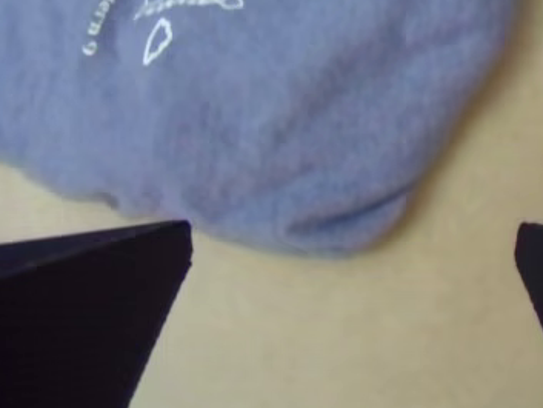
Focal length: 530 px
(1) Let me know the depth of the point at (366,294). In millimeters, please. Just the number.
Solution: 221
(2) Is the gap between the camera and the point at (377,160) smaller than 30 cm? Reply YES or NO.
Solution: YES
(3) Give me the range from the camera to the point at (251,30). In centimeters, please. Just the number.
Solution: 21.4
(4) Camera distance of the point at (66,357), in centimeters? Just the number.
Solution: 7.3
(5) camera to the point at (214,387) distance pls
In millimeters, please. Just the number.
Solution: 255
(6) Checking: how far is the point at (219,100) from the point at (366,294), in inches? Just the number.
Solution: 4.0
